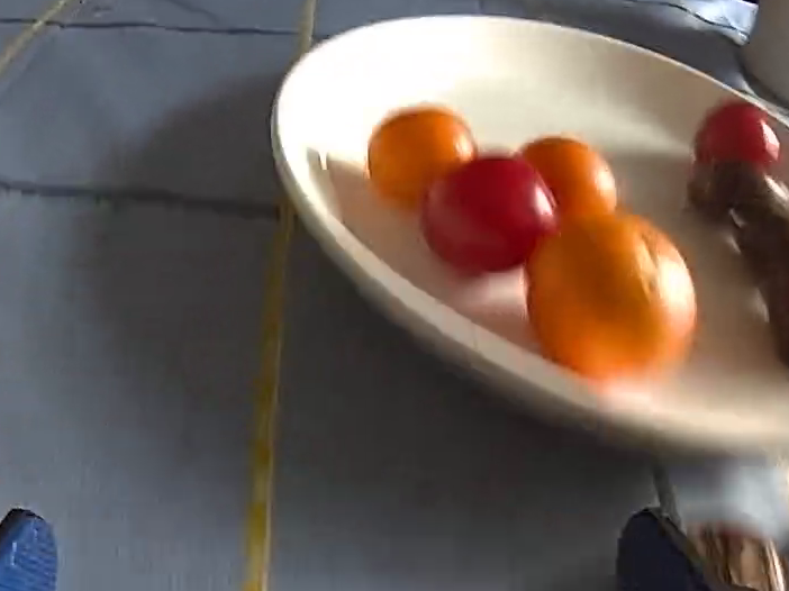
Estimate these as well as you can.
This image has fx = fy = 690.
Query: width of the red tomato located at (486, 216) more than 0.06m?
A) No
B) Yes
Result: A
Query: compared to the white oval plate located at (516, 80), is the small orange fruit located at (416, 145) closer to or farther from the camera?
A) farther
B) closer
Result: B
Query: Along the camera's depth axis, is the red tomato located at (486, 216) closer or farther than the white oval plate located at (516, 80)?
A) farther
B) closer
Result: B
